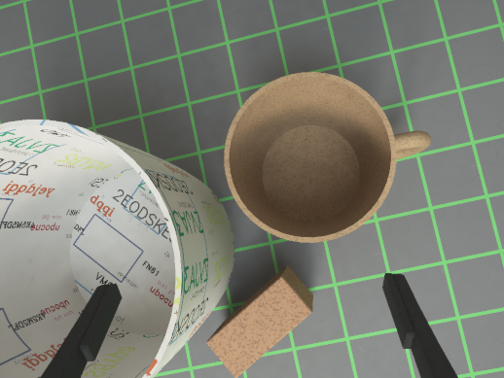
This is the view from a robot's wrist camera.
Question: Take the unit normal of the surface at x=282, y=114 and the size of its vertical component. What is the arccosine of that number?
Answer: Roughly 85 degrees

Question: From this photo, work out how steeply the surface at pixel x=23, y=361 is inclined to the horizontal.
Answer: Roughly 89 degrees

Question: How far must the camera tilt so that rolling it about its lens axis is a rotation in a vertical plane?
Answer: Roughly 79 degrees

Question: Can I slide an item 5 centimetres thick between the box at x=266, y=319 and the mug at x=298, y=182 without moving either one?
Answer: No

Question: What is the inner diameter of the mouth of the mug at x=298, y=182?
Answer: Roughly 9 centimetres

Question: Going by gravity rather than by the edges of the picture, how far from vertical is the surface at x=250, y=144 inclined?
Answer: Roughly 4 degrees

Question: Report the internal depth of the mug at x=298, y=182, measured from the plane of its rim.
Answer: Roughly 9 centimetres

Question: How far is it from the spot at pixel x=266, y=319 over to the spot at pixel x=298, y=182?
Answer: Roughly 11 centimetres

